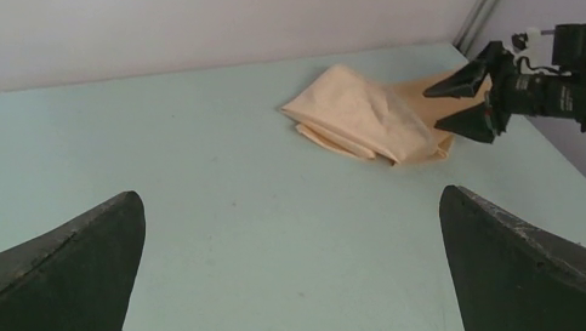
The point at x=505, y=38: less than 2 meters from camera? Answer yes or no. Yes.
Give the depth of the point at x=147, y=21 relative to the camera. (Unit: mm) 682 millimeters.
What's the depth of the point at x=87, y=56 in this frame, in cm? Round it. 68 centimeters.
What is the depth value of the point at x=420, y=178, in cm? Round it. 75 centimeters.
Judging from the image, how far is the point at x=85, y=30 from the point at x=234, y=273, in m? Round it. 0.36 meters.
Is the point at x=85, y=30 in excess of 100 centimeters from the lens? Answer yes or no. No.
